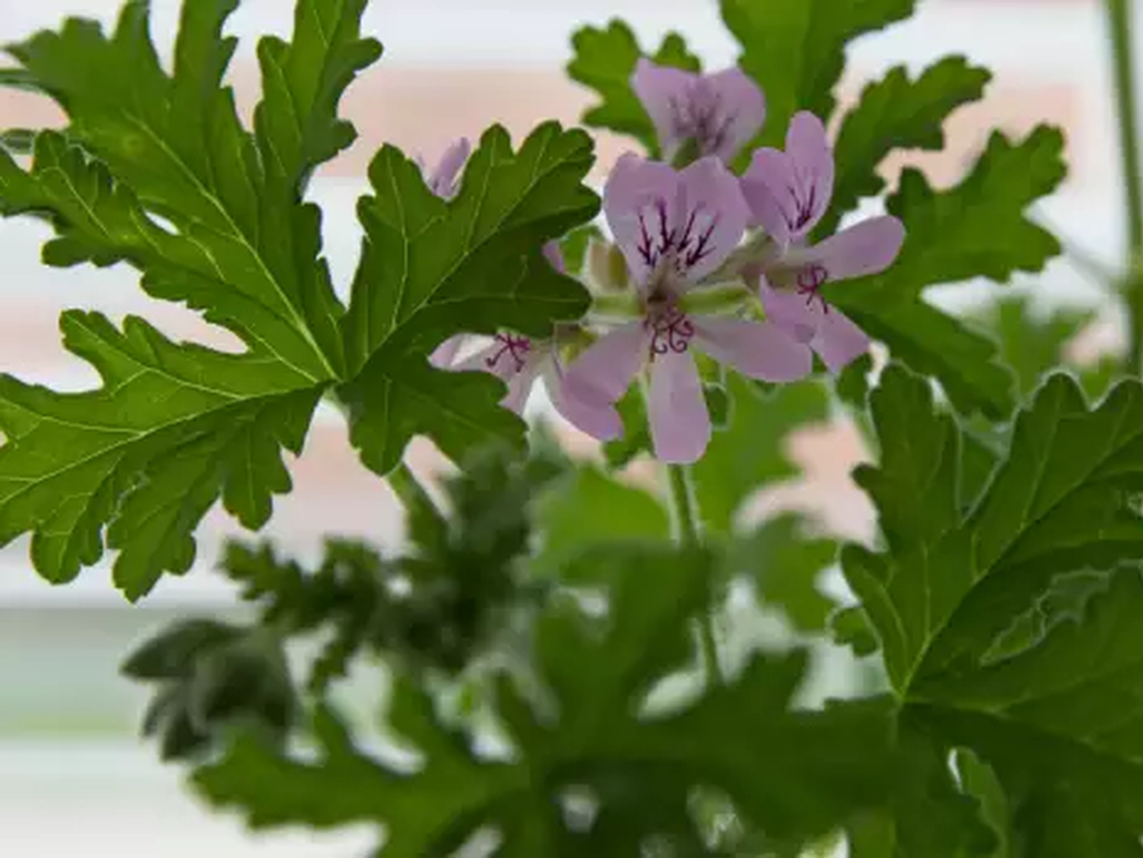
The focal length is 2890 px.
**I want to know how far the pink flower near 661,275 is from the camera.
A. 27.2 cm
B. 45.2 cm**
A. 27.2 cm

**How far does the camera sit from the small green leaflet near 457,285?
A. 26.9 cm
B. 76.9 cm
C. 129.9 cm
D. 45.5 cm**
A. 26.9 cm

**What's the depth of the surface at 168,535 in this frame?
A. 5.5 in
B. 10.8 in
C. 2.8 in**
B. 10.8 in

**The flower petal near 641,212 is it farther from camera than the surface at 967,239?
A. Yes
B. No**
B. No

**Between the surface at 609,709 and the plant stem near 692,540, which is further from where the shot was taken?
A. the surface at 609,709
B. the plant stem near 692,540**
B. the plant stem near 692,540

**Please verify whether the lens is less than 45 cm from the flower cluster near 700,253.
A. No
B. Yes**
B. Yes

